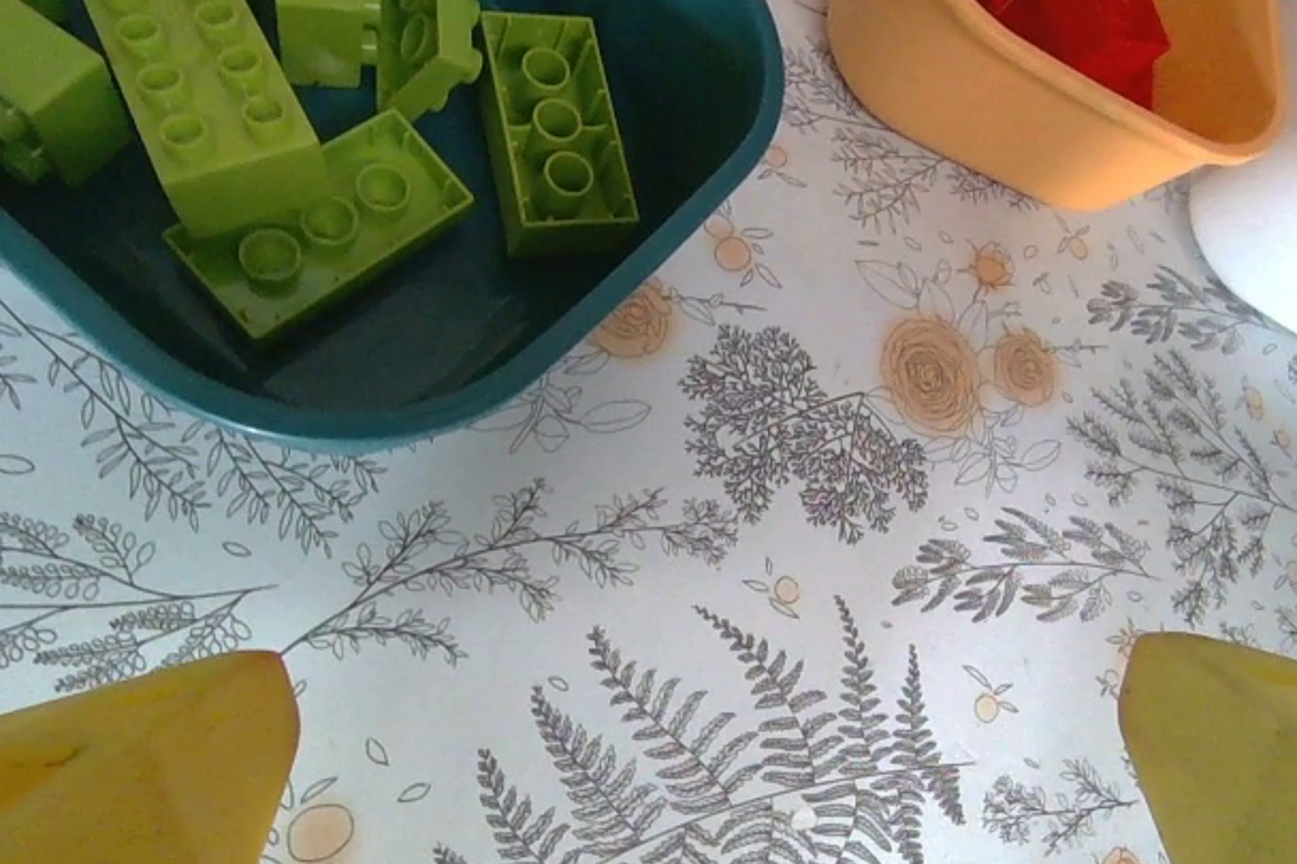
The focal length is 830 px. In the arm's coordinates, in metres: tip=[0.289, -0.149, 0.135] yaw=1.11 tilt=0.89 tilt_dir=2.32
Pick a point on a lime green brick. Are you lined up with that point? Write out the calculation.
Lime green brick: at (229, 139)
Going straight down, the gripper lands at: (502, 693)
Gap right in the image ≈ -0.073 m
Gap up in the image ≈ 0.109 m
Image right, in the arm's axes = (cos(yaw), sin(yaw)) = (cos(1.11), sin(1.11)) = (0.445, 0.896)
Image up, in the arm's axes = (-sin(yaw), cos(yaw)) = (-0.896, 0.445)
Move = gap right × image right + gap up × image up = -0.073 × (0.445, 0.896) + 0.109 × (-0.896, 0.445) = (-0.130, -0.017) m
Goal = tip + move = (0.289, -0.149) + (-0.130, -0.017) = (0.159, -0.166) m
Distance to move = √((-0.130)² + (-0.017)²) = 0.131 m
Lined up (within 0.02 m)? 0.131 ≥ 0.02, so no
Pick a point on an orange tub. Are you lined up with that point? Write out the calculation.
Orange tub: at (935, 69)
Going straight down, the gripper lands at: (502, 693)
Gap right in the image ≈ 0.112 m
Gap up in the image ≈ 0.181 m
Image right, in the arm's axes = (cos(yaw), sin(yaw)) = (cos(1.11), sin(1.11)) = (0.445, 0.896)
Image up, in the arm's axes = (-sin(yaw), cos(yaw)) = (-0.896, 0.445)
Move = gap right × image right + gap up × image up = 0.112 × (0.445, 0.896) + 0.181 × (-0.896, 0.445) = (-0.112, 0.181) m
Goal = tip + move = (0.289, -0.149) + (-0.112, 0.181) = (0.177, 0.032) m
Distance to move = √((-0.112)² + 0.181²) = 0.213 m
Lined up (within 0.02 m)? 0.213 ≥ 0.02, so no
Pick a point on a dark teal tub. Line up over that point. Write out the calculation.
Dark teal tub: at (429, 348)
Going straight down, the gripper lands at: (502, 693)
Gap right in the image ≈ -0.025 m
Gap up in the image ≈ 0.082 m
Image right, in the arm's axes = (cos(yaw), sin(yaw)) = (cos(1.11), sin(1.11)) = (0.445, 0.896)
Image up, in the arm's axes = (-sin(yaw), cos(yaw)) = (-0.896, 0.445)
Move = gap right × image right + gap up × image up = -0.025 × (0.445, 0.896) + 0.082 × (-0.896, 0.445) = (-0.085, 0.014) m
Goal = tip + move = (0.289, -0.149) + (-0.085, 0.014) = (0.204, -0.135) m
Distance to move = √((-0.085)² + 0.014²) = 0.086 m
Lined up to begin with (within 0.02 m)? 0.086 ≥ 0.02, so no
